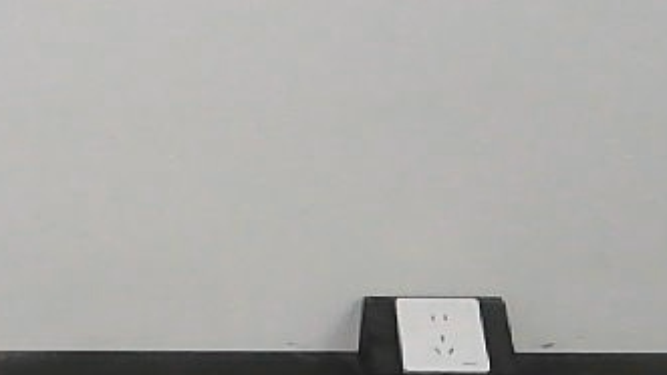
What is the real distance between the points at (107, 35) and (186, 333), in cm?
32.5
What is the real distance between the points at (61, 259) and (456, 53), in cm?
44.4
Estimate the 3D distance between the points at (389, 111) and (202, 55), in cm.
19.1
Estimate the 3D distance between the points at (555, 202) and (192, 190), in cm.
37.0
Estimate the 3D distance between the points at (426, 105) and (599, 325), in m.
0.321
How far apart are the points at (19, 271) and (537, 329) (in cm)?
55.7
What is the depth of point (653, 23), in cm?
93.6
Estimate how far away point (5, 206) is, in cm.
101.0
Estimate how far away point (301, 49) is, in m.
0.940
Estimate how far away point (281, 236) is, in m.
1.025
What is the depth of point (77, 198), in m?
1.008
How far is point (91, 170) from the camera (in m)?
0.993
